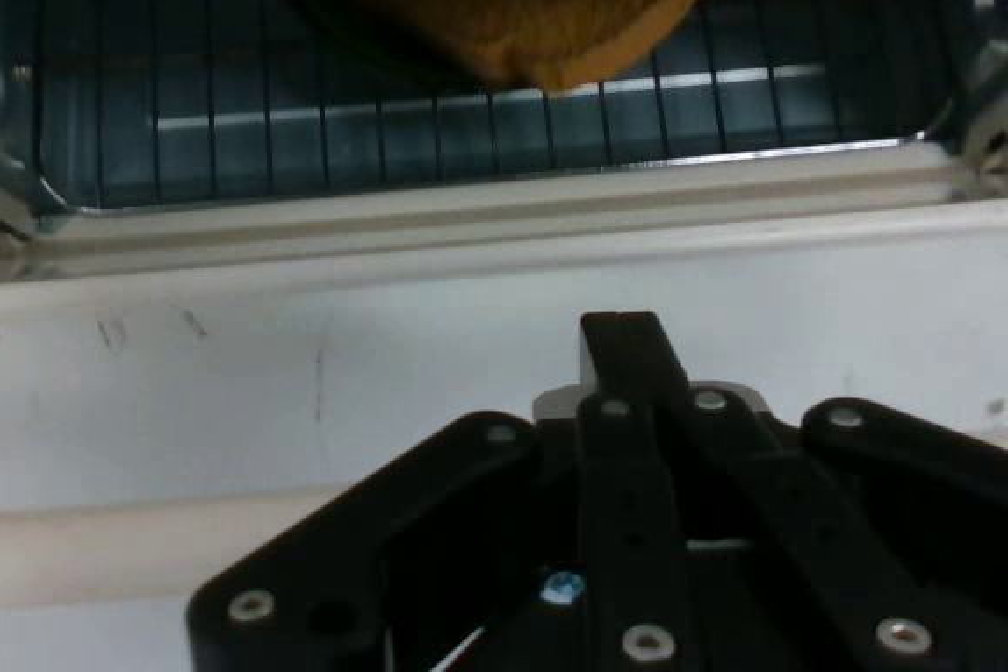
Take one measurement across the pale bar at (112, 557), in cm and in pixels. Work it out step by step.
Physical size ≈ 3.8 cm
Opposite edges: (109, 507), (116, 598)
Size in pixels = √((116 − 109)² + (598 − 507)²) = 91 px
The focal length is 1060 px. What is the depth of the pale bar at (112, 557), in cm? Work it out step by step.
Depth = focal length × physical size / size in pixels = 1060 × 3.8 / 91 = 44.3 cm
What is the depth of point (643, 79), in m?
0.495
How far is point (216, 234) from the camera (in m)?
0.458
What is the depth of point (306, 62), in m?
0.503
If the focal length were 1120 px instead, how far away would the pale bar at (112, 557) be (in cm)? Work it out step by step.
Depth = focal length × physical size / size in pixels = 1120 × 3.8 / 91 = 46.8 cm
